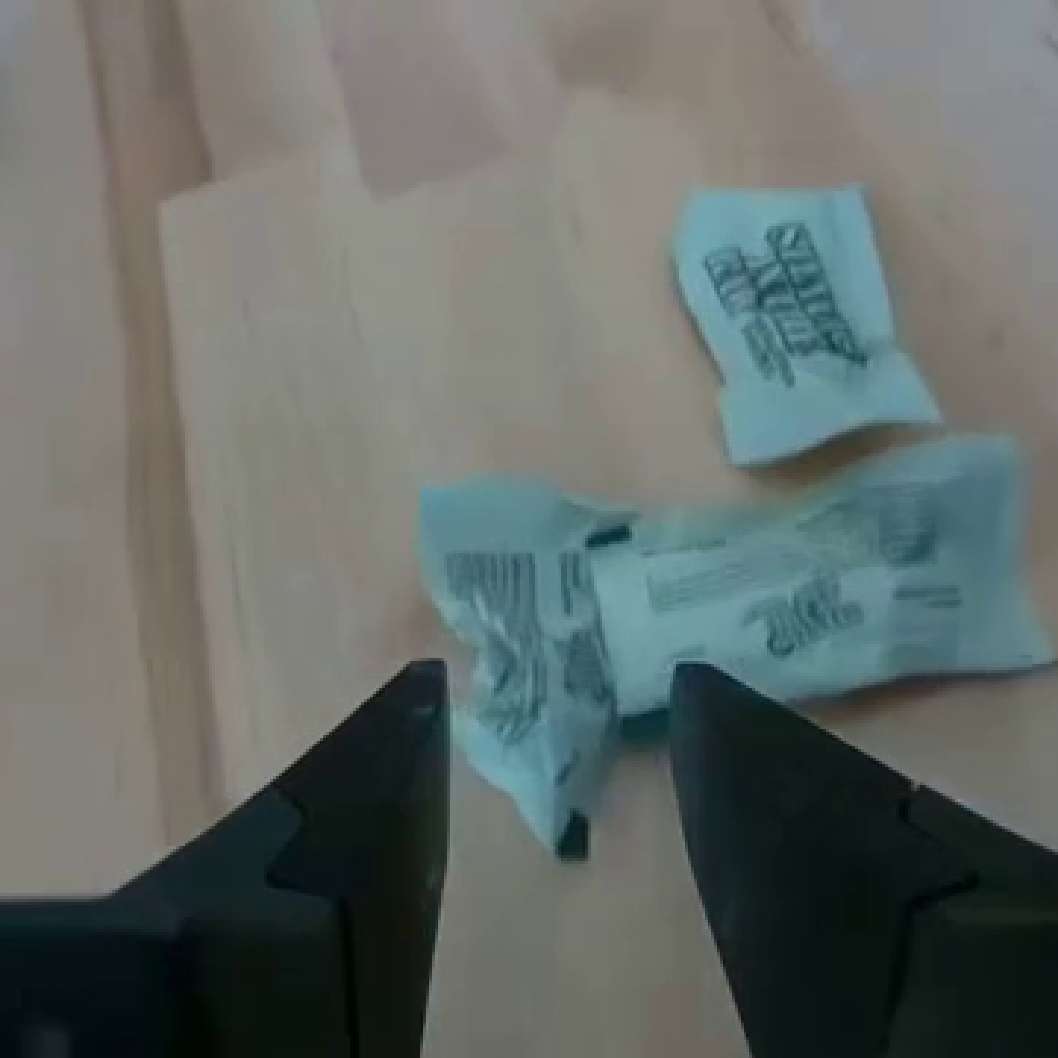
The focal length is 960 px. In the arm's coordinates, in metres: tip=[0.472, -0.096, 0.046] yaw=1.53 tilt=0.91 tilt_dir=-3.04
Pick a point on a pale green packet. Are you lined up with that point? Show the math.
Pale green packet: at (777, 251)
Going straight down, the gripper lands at: (578, 753)
Error right in the picture ~ 0.038 m
Error up in the picture ~ 0.082 m
Picture right, in the arm's axes = (cos(yaw), sin(yaw)) = (cos(1.53), sin(1.53)) = (0.041, 0.999)
Picture up, in the arm's axes = (-sin(yaw), cos(yaw)) = (-0.999, 0.041)
Move = error right * picture right + error up * picture up = 0.038 * (0.041, 0.999) + 0.082 * (-0.999, 0.041) = (-0.080, 0.041) m
Target = tip + move = (0.472, -0.096) + (-0.080, 0.041) = (0.392, -0.055) m
Distance to move = sqrt((-0.080)**2 + 0.041**2) = 0.090 m
Lined up (within 0.02 m)? 0.090 >= 0.02, so no
